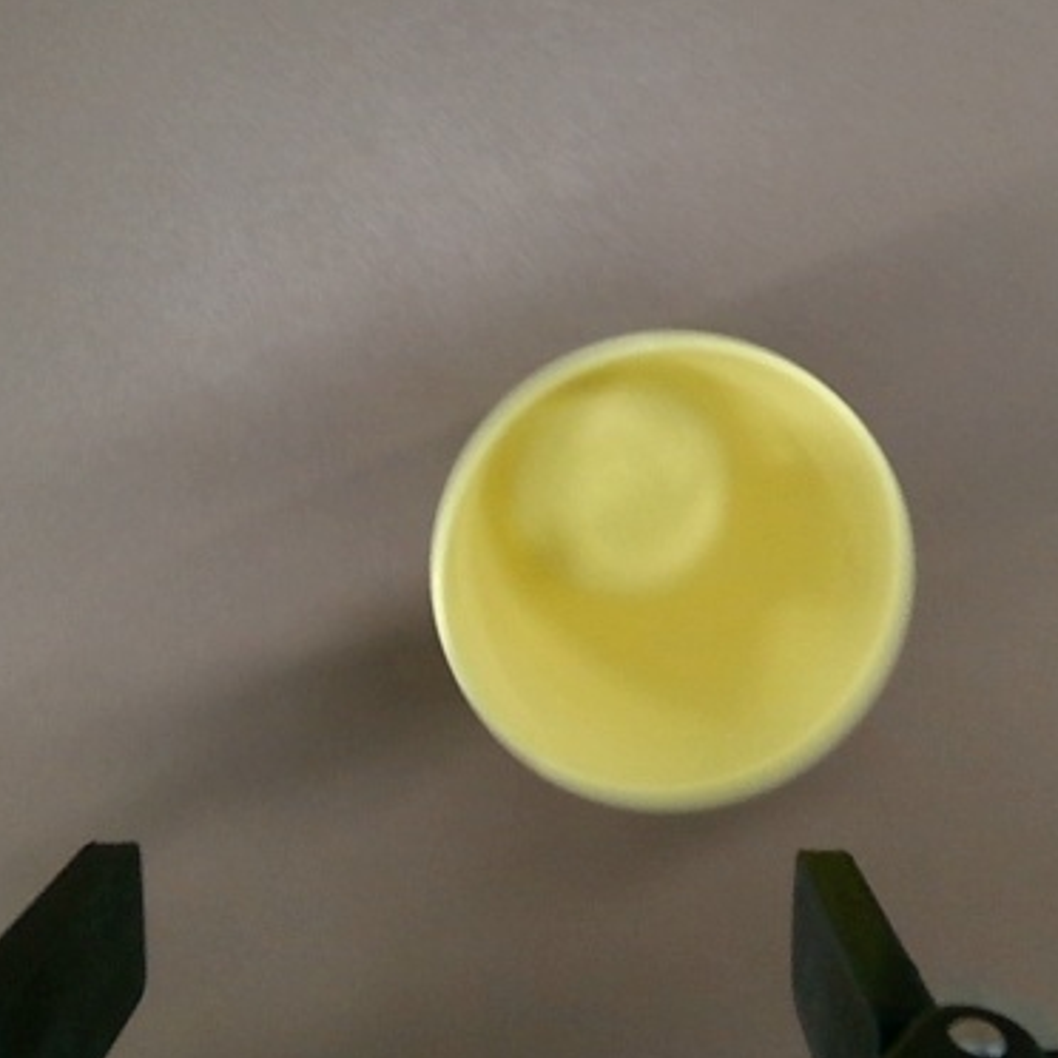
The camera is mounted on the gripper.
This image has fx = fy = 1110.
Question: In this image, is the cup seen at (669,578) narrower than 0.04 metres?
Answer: No.

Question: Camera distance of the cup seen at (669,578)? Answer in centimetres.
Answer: Approximately 26.2 centimetres.

